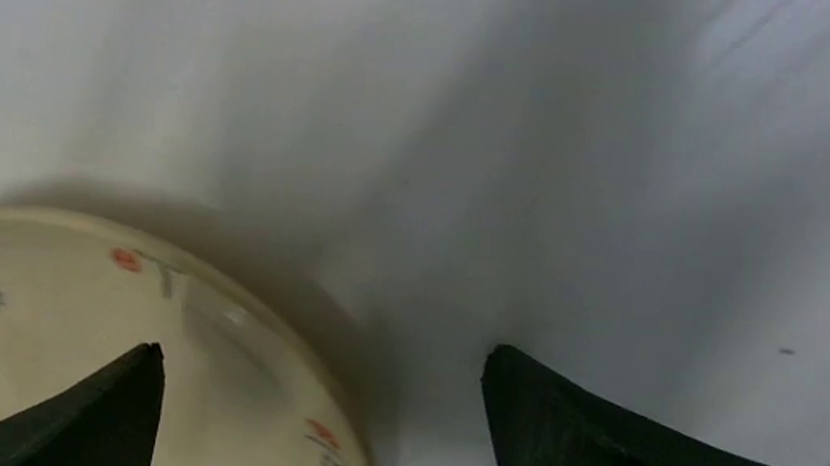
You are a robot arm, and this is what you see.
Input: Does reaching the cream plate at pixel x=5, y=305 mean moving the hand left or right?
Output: left
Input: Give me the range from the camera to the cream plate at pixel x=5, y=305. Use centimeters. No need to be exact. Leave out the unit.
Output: 17
